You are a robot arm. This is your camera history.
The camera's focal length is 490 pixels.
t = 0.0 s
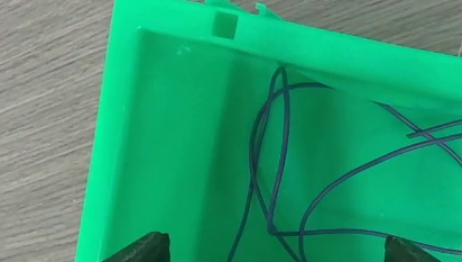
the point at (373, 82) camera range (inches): 4.9
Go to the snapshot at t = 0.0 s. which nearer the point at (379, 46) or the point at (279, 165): point at (379, 46)
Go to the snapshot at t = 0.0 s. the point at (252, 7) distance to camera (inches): 8.4
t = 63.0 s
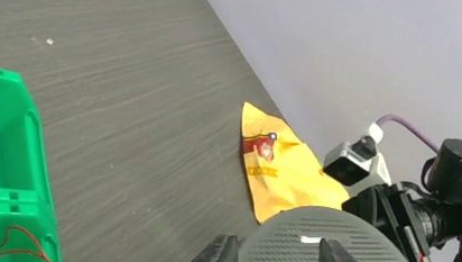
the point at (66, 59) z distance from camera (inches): 23.6
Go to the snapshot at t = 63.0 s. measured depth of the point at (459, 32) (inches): 30.3
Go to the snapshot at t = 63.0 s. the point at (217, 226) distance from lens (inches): 24.7
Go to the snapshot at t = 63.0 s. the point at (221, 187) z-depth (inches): 26.6
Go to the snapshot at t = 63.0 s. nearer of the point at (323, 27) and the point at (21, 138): point at (21, 138)
